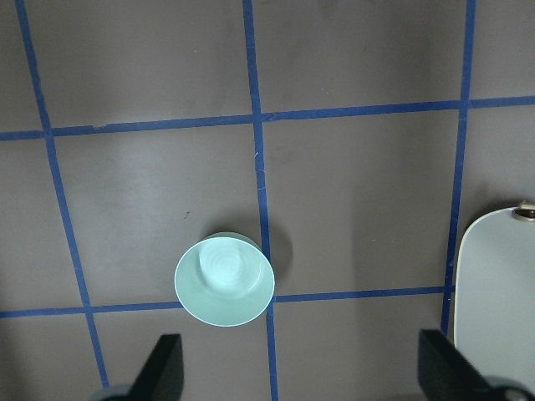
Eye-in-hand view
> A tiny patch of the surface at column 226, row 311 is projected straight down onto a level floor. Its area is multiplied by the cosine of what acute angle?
Approx. 72 deg
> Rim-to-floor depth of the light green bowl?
Approx. 4.1 cm
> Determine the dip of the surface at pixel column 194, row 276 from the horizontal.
Approx. 61 deg
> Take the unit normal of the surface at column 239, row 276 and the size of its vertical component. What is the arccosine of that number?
Approx. 2 deg
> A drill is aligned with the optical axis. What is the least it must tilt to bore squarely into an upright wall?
Approx. 73 deg
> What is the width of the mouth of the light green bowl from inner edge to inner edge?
Approx. 11.1 cm
